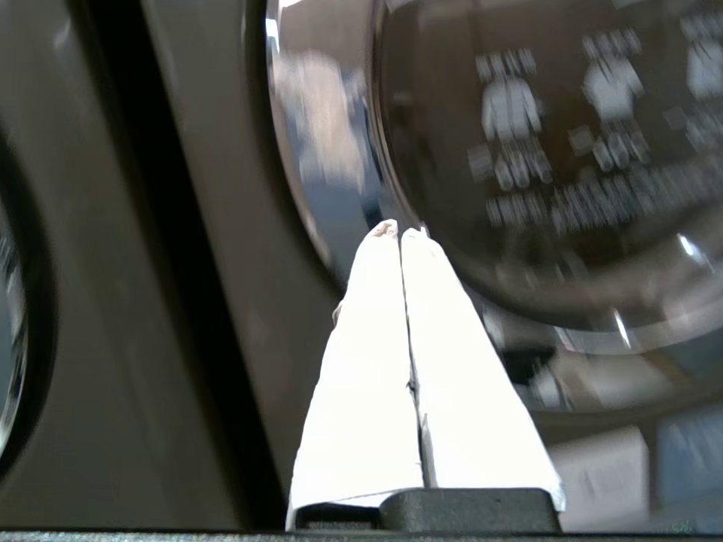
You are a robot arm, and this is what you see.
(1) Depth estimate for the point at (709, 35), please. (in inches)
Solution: 14.3 inches.
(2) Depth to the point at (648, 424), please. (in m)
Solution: 0.452 metres.
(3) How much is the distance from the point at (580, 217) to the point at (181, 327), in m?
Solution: 0.320 metres.
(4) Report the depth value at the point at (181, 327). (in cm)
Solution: 37.8 centimetres.
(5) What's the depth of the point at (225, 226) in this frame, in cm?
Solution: 36.3 centimetres.
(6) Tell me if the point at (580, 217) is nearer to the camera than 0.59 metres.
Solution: Yep.
